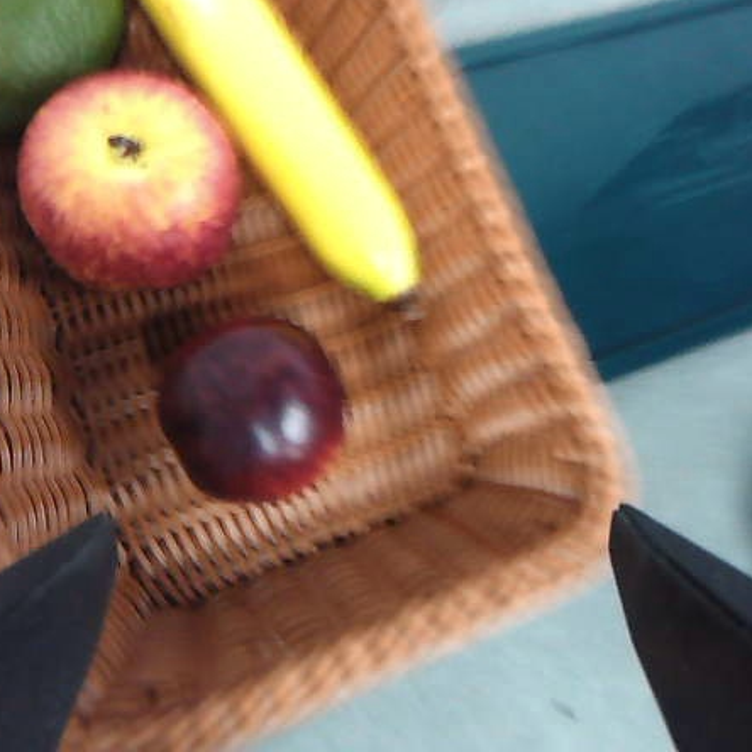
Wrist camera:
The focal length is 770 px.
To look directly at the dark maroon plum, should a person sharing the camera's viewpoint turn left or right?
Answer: left
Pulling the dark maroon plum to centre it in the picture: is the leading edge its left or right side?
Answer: right
